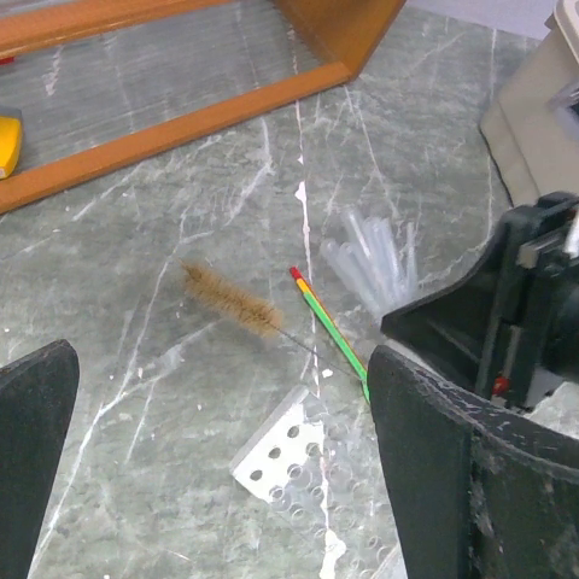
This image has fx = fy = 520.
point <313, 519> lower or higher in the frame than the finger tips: Lower.
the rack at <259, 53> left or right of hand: Right.
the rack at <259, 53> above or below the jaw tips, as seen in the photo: Above.
